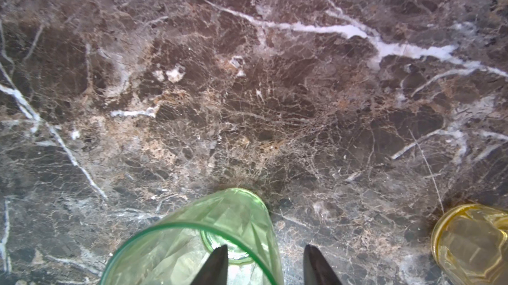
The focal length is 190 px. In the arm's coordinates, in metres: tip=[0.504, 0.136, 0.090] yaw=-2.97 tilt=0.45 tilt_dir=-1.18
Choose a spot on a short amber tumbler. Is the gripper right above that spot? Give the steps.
Short amber tumbler: at (486, 249)
Going straight down, the gripper lands at: (270, 209)
Error right in the image: about 0.136 m
Error up in the image: about -0.008 m
Image right, in the arm's axes = (cos(yaw), sin(yaw)) = (cos(-2.97), sin(-2.97)) = (-0.985, -0.171)
Image up, in the arm's axes = (-sin(yaw), cos(yaw)) = (0.171, -0.985)
Move = error right * image right + error up * image up = 0.136 * (-0.985, -0.171) + (-0.008) * (0.171, -0.985) = (-0.135, -0.015) m
Goal = tip + move = (0.504, 0.136) + (-0.135, -0.015) = (0.369, 0.121) m
Distance to move = sqrt((-0.135)^2 + (-0.015)^2) = 0.136 m
Lined up (within 0.02 m)? 0.136 >= 0.02, so no
